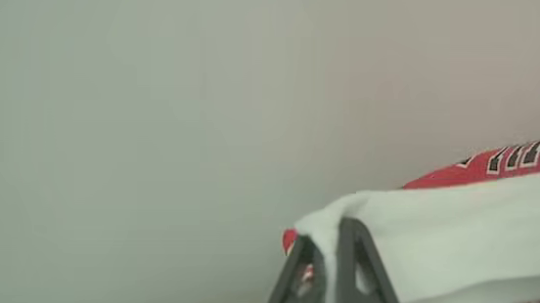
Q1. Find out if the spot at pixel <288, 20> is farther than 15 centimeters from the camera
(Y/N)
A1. Y.

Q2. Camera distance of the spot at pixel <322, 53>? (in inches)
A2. Around 15.2 inches.

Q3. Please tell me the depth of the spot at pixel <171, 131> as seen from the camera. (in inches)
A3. The depth is 15.2 inches.

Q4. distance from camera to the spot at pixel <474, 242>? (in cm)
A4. I'd estimate 11.1 centimeters.

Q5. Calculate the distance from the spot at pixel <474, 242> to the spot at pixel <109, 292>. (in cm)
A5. That's roughly 37.4 centimeters.

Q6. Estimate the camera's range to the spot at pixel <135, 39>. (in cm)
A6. That's 36.2 centimeters.

